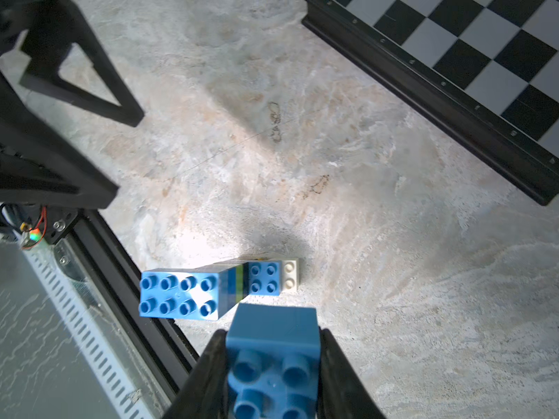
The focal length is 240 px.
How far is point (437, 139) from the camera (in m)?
0.274
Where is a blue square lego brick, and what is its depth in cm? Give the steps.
Location: (263, 269)
Endpoints: (263, 261), (263, 294)
Apparent size = 294 − 261 = 33 px
True size ≈ 3.2 cm
Depth = focal length × true size ÷ apparent size = 240 × 3.2 ÷ 33 = 23.3 cm
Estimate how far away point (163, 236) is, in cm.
32.8
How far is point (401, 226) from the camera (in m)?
0.273
